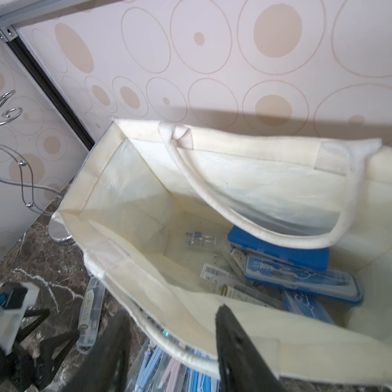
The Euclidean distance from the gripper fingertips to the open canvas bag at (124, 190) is 26.8cm.
